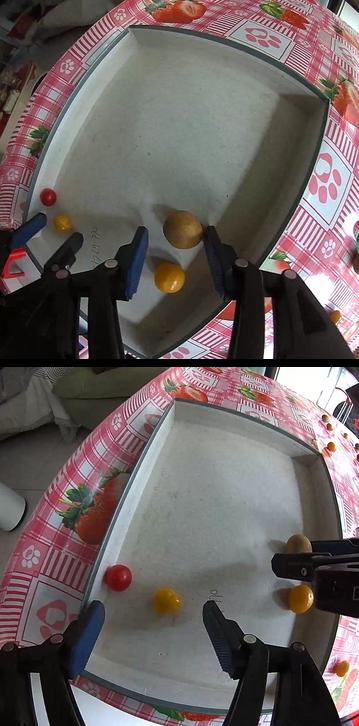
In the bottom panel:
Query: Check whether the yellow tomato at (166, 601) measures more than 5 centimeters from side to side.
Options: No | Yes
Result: No
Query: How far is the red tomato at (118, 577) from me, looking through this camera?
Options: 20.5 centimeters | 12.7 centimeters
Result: 12.7 centimeters
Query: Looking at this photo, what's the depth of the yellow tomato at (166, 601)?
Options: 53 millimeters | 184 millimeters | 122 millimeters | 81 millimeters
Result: 122 millimeters
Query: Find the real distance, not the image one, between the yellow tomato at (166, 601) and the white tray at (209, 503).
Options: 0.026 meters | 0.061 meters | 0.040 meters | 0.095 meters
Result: 0.095 meters
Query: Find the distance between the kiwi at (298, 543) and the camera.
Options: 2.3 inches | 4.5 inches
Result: 4.5 inches
